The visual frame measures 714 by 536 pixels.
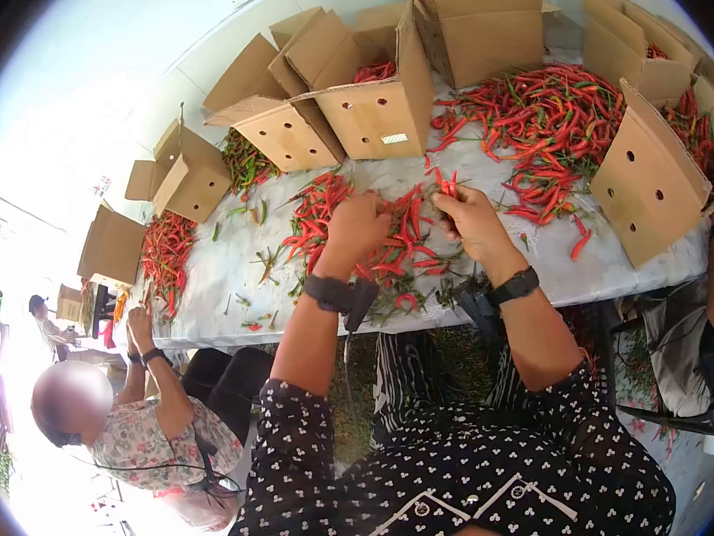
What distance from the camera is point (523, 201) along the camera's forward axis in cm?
35.8

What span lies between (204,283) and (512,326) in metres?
0.616

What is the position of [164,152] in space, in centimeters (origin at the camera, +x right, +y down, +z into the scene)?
(-59.7, -36.7, 64.4)

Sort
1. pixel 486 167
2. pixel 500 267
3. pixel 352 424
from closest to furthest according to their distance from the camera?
pixel 500 267 < pixel 486 167 < pixel 352 424

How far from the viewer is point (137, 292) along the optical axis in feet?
2.454

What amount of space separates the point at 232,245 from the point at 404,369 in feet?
1.507

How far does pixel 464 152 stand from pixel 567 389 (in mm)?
410

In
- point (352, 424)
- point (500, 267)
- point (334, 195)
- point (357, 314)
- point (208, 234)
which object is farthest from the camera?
point (352, 424)

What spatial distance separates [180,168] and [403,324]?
560mm

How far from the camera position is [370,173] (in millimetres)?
492

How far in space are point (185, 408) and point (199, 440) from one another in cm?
18.0

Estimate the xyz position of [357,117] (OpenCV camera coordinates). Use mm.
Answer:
(-2, -245, 399)

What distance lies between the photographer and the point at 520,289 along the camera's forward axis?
274 mm

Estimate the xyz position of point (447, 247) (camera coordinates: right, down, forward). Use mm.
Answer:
(134, -32, 389)

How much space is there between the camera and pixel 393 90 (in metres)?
0.330

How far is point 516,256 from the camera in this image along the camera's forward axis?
0.274 m

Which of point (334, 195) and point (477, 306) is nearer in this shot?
point (477, 306)

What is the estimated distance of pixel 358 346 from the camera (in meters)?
1.084

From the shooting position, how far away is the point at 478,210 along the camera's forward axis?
293 mm

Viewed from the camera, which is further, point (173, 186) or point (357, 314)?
point (173, 186)

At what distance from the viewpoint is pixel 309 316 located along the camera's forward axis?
304 mm

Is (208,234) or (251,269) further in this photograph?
(208,234)

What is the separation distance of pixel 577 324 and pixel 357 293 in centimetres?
83.9
